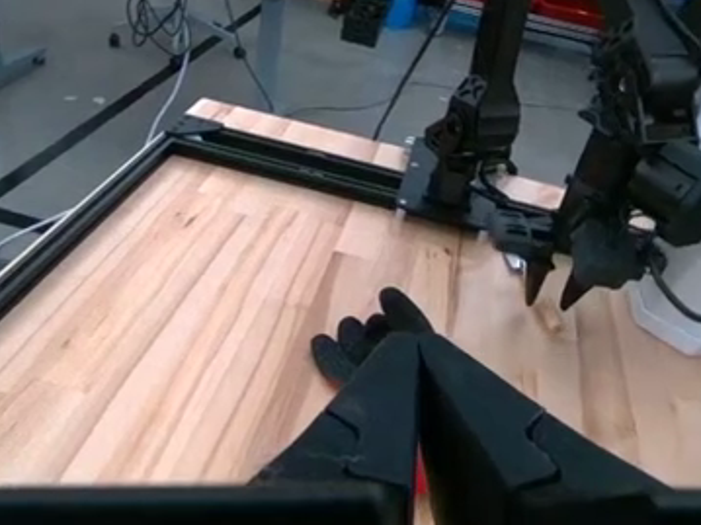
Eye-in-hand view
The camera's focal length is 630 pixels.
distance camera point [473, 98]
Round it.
Estimated at 0.71m.

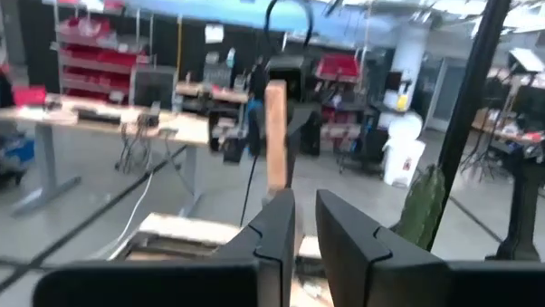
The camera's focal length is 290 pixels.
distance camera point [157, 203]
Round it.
Estimated at 2.69m.

